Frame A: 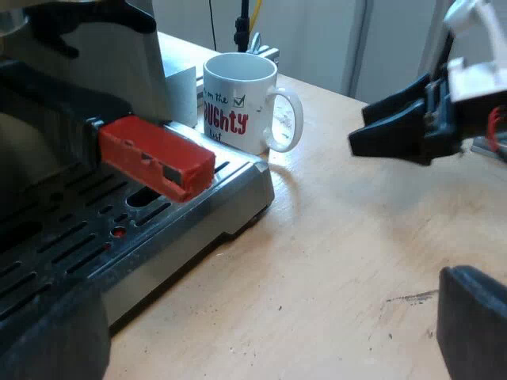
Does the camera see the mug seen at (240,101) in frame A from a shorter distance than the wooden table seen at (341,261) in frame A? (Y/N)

N

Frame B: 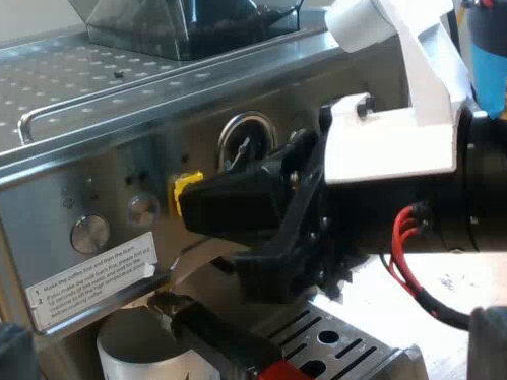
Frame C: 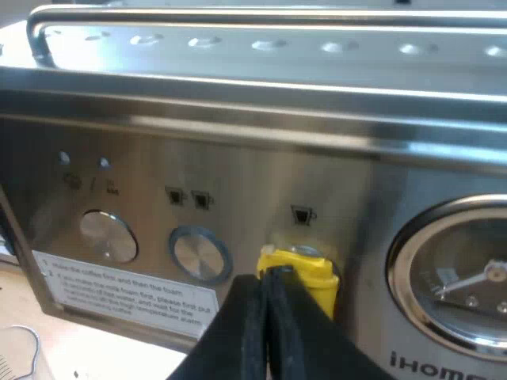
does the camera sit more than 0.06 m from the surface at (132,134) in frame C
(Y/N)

Y

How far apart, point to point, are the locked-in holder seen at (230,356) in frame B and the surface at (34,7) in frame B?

Looks like 0.619 m.

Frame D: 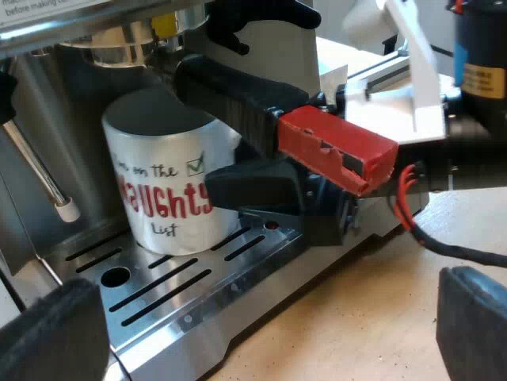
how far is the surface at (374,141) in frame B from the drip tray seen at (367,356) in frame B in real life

~0.301 m

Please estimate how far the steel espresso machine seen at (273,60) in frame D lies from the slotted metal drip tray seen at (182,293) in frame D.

About 0.215 m apart.

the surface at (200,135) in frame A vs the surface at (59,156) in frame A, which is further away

Probably the surface at (200,135) in frame A.

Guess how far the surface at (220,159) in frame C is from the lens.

Looks like 0.111 m.

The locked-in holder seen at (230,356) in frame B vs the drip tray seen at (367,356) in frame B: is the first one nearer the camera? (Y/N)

Y

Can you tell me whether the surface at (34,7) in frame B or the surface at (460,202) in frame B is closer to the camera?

That's the surface at (460,202) in frame B.

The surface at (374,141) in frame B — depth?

Somewhere near 0.266 m.

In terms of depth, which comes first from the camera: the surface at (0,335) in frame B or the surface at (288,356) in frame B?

The surface at (0,335) in frame B is closest.

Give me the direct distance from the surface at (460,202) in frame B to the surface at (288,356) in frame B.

My estimate is 0.309 m.

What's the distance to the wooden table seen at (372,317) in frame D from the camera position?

That's 0.356 m.

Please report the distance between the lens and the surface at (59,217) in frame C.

Estimated at 0.144 m.

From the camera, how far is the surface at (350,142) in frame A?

Its depth is about 0.449 m.

